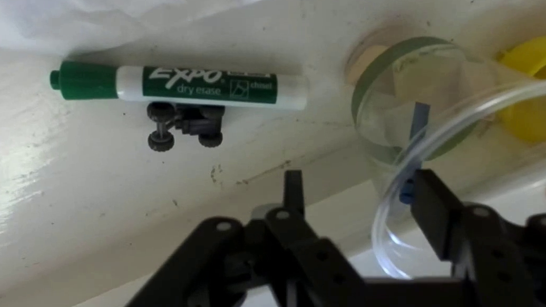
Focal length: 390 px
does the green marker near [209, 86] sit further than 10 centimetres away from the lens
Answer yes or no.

Yes.

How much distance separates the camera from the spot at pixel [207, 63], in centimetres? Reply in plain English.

19.9 centimetres.

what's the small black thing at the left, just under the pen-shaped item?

It looks like a tiny black toy vehicle or wheeled part with knobbly wheels.

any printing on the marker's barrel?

Yes, it has a dark green label with white text reading EXPO dry erase.

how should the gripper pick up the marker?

Grip across the barrel near its middle, fingers clear of the black wheeled part.

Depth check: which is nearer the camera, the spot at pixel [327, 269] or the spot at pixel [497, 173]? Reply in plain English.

The spot at pixel [327, 269] is nearer.

